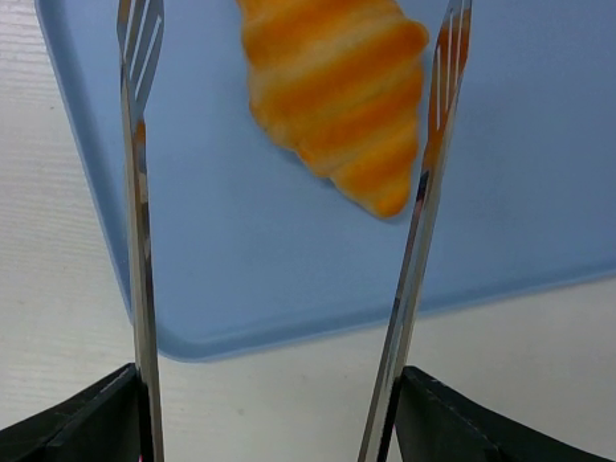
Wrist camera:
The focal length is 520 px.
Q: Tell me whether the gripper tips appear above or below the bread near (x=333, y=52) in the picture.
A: below
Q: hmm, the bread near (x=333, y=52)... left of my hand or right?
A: right
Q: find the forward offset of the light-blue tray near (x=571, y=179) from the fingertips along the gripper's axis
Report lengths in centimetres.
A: 14.0
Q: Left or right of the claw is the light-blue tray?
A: right
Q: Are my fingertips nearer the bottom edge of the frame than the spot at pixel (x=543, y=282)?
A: yes
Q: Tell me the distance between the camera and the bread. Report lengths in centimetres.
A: 21.1
